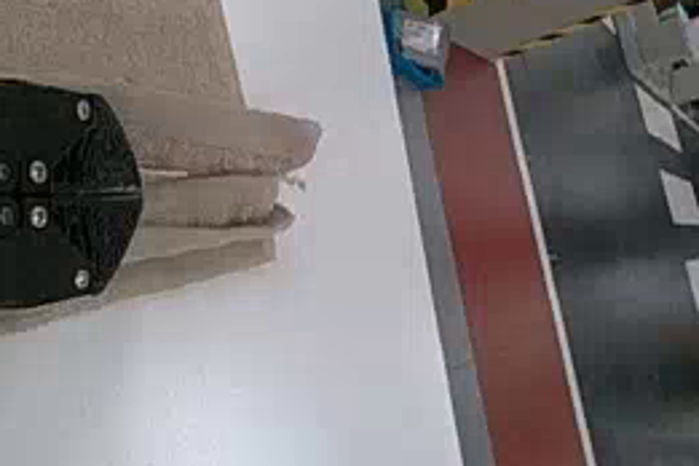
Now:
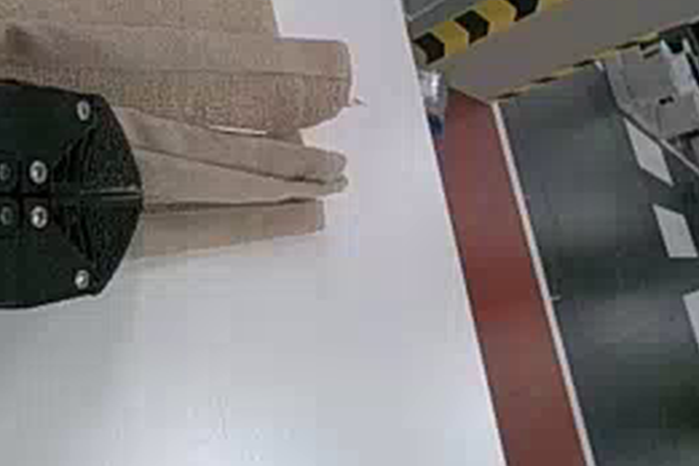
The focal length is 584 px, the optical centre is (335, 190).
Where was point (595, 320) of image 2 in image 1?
[595, 284]
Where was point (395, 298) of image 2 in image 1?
[326, 200]
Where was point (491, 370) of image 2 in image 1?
[484, 327]
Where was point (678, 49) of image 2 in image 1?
[695, 13]
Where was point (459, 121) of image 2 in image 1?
[460, 76]
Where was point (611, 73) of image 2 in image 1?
[624, 36]
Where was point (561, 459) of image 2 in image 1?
[551, 415]
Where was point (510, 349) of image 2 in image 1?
[504, 307]
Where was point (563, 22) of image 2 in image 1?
out of view
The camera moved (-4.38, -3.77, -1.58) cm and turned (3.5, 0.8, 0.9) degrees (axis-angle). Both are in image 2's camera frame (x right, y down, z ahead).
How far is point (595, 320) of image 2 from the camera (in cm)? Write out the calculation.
Same point in image 1: (595, 284)
Lens distortion: small
Corrected for the turn = (595, 284) rotated by (-3.5, -0.8, -0.9) degrees = (590, 316)
Disparity in x = 590 - 595 = -5 px, too small to triangulate
Depth ≈ 332.7 cm
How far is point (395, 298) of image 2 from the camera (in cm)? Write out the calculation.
Same point in image 1: (326, 200)
Lens distortion: small
Corrected for the turn = (326, 200) rotated by (-3.5, -0.8, -0.9) degrees = (318, 236)
Disparity in x = 318 - 395 = -77 px
Pixels from centre = 318 - 335 = -17 px
Depth = (focal length × move right - pixels from centre × move ahead) / disparity = (584 × (-4.38) - (-17) × (-1.58)) / (-77) = (-2557.92 - 26.86) / (-77) = -2584.78 / (-77) = 33.6 cm
